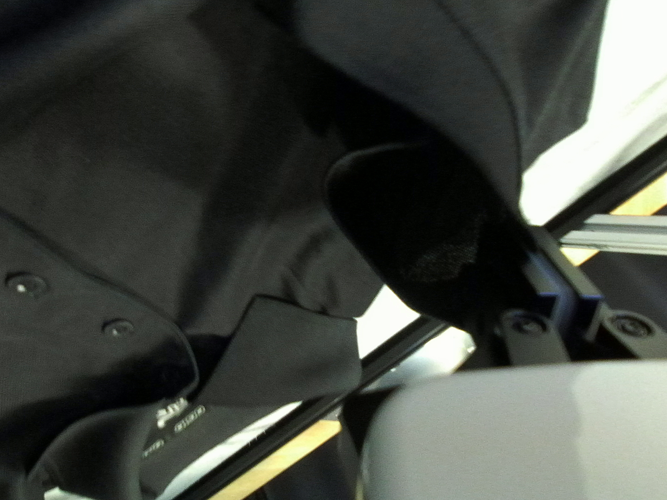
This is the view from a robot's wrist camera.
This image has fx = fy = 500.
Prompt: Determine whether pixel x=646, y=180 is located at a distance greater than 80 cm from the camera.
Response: no

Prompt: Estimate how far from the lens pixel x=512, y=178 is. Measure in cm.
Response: The camera is 13.9 cm from pixel x=512, y=178.

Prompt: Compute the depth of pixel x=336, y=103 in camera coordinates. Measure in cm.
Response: It's 17.0 cm away.

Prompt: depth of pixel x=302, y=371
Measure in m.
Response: Maybe 0.244 m.

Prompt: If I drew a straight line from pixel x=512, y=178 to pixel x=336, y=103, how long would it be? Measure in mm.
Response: Estimated: 64 mm.

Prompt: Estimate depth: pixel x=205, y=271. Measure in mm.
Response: Depth: 199 mm.

